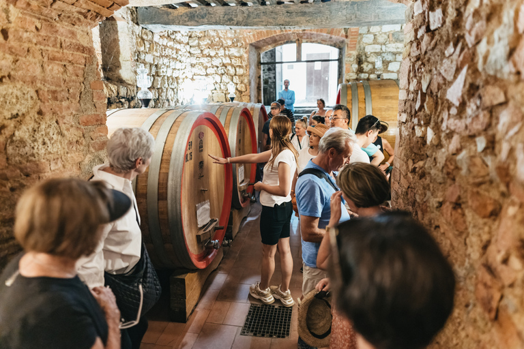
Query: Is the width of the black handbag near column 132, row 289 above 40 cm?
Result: no
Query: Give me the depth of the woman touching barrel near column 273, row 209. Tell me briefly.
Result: The camera is 324 cm from the woman touching barrel near column 273, row 209.
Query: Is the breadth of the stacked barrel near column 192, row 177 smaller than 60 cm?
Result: no
